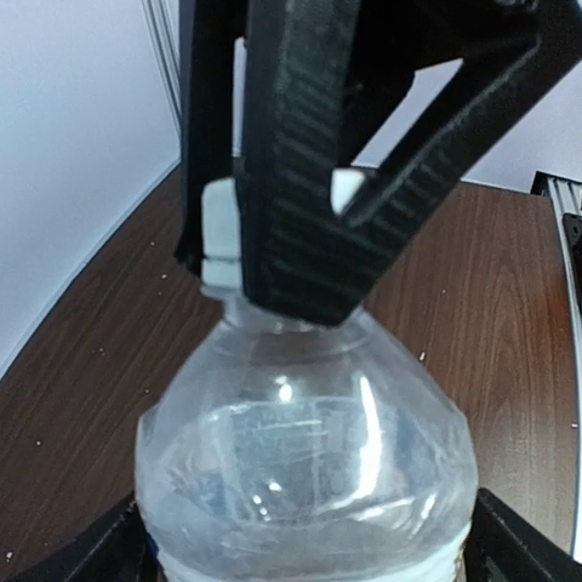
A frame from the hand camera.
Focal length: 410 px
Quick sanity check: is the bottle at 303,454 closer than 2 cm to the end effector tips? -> No
